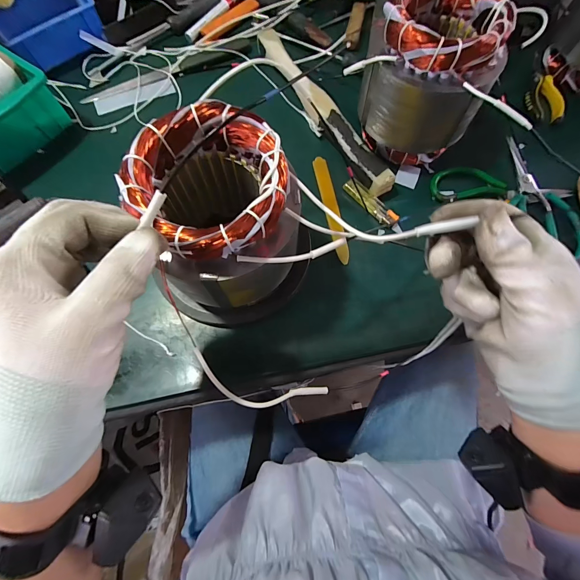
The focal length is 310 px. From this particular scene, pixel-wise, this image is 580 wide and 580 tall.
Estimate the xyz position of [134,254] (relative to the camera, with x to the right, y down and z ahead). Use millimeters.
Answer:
(-80, -18, 163)

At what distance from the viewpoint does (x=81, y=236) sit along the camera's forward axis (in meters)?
0.170

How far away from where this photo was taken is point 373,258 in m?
0.404

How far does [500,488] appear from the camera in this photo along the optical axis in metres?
0.238

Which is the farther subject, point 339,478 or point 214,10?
point 214,10

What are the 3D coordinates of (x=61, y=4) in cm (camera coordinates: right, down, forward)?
(-35.4, -44.3, 48.6)

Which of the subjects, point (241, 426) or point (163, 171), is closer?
point (163, 171)

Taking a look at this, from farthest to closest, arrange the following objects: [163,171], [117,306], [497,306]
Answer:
[163,171] > [497,306] > [117,306]

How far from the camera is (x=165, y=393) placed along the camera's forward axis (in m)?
0.358

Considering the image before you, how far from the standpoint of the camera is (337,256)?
397 millimetres

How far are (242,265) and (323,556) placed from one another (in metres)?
0.237

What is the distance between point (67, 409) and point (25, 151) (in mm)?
454

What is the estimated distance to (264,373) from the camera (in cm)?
36.9

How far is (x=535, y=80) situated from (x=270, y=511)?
693 millimetres

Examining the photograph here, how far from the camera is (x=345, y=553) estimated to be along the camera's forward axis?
0.808ft

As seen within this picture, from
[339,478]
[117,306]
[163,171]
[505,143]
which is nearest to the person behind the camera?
[117,306]

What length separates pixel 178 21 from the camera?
0.512 metres

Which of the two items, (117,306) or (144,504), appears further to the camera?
(144,504)

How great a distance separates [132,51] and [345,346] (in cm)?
57.4

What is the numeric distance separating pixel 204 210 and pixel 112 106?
0.973 feet

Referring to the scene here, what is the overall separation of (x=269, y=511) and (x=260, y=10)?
721mm

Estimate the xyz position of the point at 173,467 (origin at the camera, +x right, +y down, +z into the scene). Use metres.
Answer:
(-0.219, 0.336, 0.604)

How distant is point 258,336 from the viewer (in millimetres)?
375
